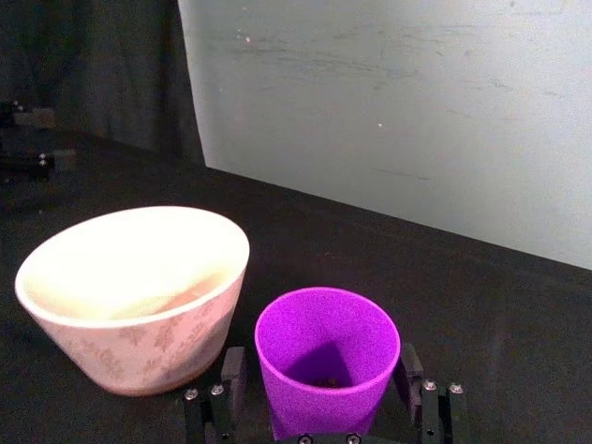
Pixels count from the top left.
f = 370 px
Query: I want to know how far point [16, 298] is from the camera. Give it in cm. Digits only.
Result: 31.9
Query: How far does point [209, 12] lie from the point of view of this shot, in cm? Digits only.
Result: 82.1
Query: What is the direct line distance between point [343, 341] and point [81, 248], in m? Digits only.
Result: 0.200
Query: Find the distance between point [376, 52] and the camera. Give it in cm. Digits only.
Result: 67.2
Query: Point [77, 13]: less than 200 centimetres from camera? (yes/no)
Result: Yes.
